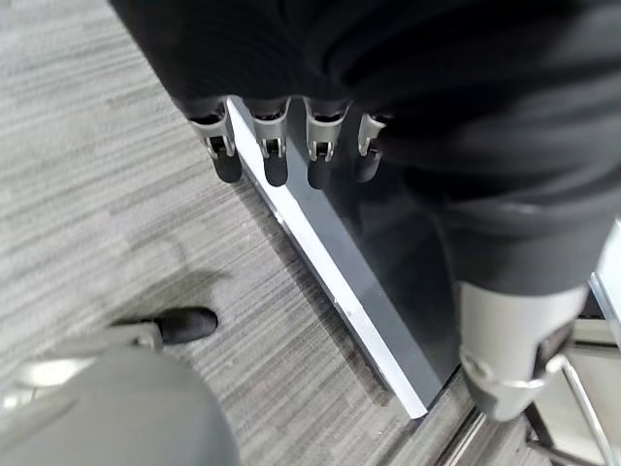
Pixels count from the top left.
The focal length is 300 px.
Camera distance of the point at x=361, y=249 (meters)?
0.60 meters
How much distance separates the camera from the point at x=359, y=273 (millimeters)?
585 millimeters
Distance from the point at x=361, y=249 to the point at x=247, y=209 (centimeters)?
27 centimeters
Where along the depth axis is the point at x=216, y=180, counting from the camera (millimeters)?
647 millimeters
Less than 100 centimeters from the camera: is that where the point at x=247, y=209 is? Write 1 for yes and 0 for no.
1
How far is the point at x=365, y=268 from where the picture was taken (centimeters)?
59 centimeters
